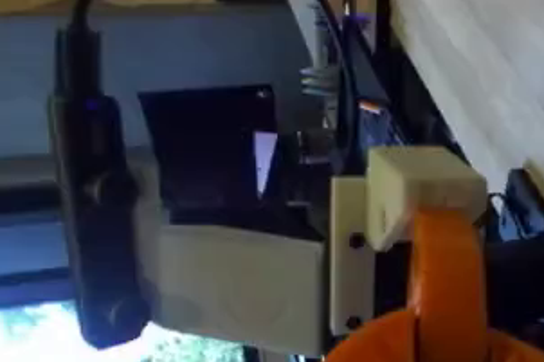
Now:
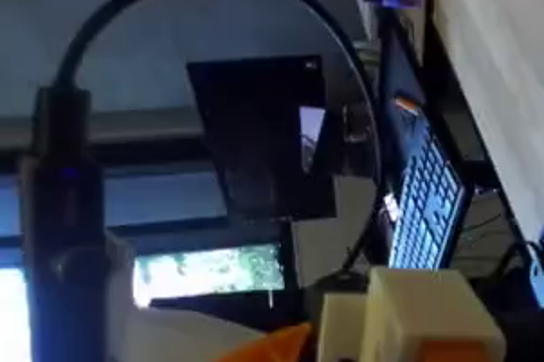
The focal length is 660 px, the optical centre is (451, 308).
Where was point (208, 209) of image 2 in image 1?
hidden
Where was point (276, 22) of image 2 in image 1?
[221, 58]
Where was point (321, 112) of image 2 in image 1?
[274, 137]
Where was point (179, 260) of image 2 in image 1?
hidden
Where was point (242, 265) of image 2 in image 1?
hidden
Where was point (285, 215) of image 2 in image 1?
hidden
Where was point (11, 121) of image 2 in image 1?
out of view
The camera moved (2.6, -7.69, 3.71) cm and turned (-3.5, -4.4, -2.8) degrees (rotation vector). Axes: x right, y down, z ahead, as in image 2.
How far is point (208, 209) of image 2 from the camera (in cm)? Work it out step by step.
Same point in image 1: hidden, so can't triangulate
Depth by eye: about 311.2 cm
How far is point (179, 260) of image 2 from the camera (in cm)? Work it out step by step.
Same point in image 1: hidden, so can't triangulate
Depth by eye: about 311.5 cm
